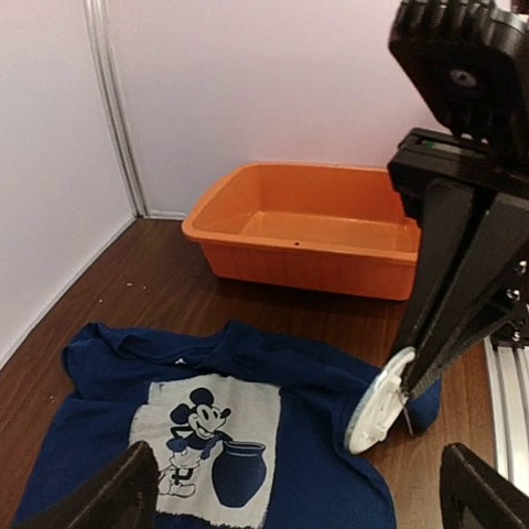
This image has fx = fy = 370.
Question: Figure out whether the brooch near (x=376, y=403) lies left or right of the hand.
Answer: right

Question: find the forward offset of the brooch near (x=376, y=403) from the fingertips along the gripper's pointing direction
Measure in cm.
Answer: 2 cm

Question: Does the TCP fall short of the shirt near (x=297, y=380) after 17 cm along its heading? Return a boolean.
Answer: true

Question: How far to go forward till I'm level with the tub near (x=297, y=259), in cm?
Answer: 40 cm

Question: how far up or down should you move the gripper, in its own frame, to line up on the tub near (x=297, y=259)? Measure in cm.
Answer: 10 cm down

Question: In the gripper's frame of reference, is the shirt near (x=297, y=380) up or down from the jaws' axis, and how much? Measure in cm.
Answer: 19 cm down

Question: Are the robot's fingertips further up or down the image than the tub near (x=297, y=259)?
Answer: down

